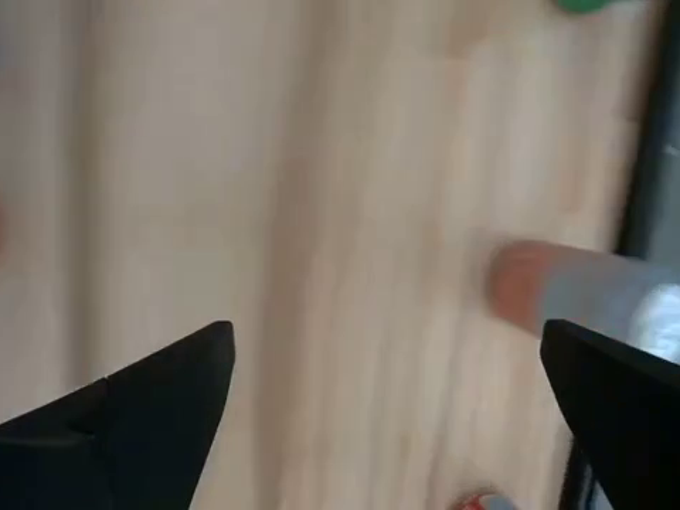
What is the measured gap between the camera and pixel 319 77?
27.7 cm

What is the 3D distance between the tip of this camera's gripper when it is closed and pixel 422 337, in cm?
22.8

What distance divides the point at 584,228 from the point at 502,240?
7.7 centimetres

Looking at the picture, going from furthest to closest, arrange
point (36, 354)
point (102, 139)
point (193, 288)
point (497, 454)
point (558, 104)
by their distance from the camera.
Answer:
point (497, 454)
point (558, 104)
point (193, 288)
point (102, 139)
point (36, 354)

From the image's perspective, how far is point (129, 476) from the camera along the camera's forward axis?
2.60 inches

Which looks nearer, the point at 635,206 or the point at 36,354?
the point at 36,354

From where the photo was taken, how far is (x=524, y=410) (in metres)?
0.367

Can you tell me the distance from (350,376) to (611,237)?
0.238 m

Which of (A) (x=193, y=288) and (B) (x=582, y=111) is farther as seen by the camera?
(B) (x=582, y=111)

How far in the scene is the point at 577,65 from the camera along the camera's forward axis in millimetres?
329

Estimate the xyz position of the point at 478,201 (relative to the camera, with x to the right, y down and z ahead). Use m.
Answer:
(0.098, -0.038, 0.323)

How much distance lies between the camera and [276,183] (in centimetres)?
28.0

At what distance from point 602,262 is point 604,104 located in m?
0.154

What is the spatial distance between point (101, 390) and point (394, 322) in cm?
26.0

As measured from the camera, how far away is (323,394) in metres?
0.312

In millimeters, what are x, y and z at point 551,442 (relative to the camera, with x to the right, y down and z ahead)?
(180, 159, 382)

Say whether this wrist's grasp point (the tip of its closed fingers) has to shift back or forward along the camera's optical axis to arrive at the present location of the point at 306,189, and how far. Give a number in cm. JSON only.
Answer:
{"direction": "forward", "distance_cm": 17.7}

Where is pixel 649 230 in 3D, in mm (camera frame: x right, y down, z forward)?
(243, -19, 352)

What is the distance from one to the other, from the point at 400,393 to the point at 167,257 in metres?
0.185

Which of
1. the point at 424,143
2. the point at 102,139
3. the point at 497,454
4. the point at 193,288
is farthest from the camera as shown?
the point at 497,454

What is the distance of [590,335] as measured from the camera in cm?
9.3

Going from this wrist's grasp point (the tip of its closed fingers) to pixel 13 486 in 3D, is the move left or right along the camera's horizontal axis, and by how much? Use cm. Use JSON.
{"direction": "left", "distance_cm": 4.6}

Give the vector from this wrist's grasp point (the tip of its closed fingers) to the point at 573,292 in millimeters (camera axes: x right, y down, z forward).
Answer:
(119, 2, 148)

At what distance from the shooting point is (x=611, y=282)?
239 millimetres

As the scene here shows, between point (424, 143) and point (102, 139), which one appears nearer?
point (102, 139)

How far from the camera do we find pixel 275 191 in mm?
281

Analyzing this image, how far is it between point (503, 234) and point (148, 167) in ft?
0.792
